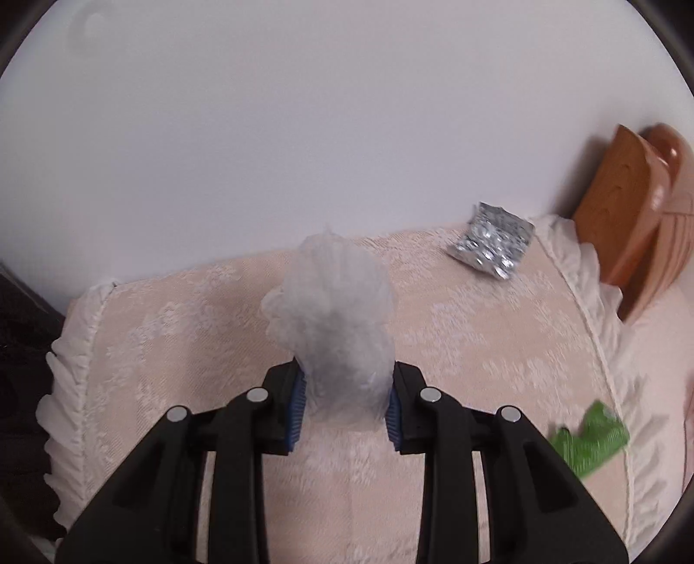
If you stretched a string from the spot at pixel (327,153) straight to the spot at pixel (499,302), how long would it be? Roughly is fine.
approx. 8 in
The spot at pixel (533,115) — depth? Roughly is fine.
approx. 7 in
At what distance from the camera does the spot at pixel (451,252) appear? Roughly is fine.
approx. 10 in
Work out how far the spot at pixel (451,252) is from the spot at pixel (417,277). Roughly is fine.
approx. 2 in
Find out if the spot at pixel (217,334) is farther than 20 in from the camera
no
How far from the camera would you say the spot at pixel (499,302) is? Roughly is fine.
approx. 8 in
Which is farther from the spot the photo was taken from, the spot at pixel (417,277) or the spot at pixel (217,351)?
the spot at pixel (417,277)
